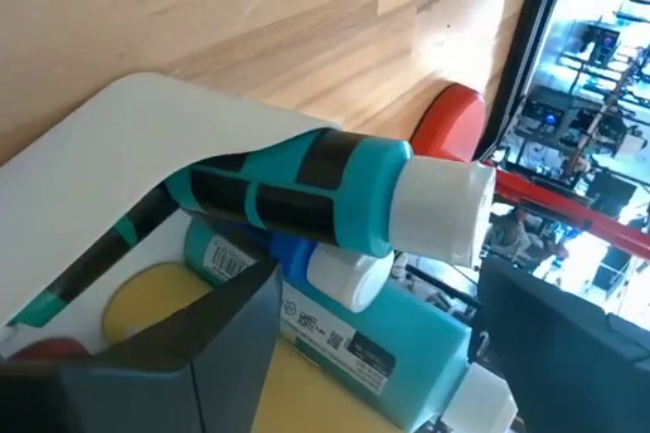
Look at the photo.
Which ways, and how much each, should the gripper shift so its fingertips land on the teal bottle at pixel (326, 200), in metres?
Left by 0.017 metres / up by 0.025 metres / forward by 0.007 metres.
